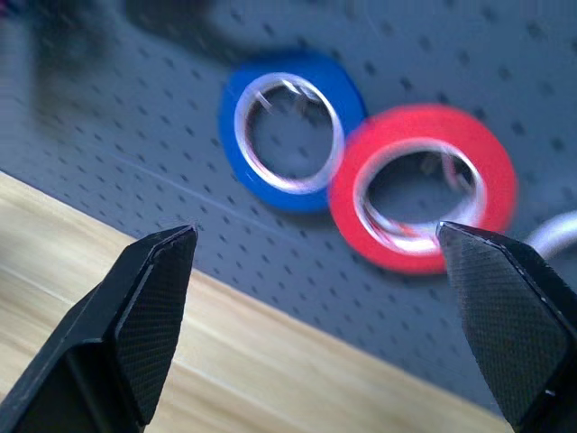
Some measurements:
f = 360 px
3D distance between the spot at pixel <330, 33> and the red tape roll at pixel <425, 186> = 10.0 centimetres
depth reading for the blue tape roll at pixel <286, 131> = 22.9 centimetres
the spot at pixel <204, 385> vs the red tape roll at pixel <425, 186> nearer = The red tape roll at pixel <425, 186>
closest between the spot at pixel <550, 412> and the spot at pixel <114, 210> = The spot at pixel <550, 412>
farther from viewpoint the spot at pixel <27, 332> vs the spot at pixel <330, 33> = The spot at pixel <27, 332>
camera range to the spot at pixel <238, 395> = 29.8 centimetres
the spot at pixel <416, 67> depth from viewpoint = 17.9 centimetres
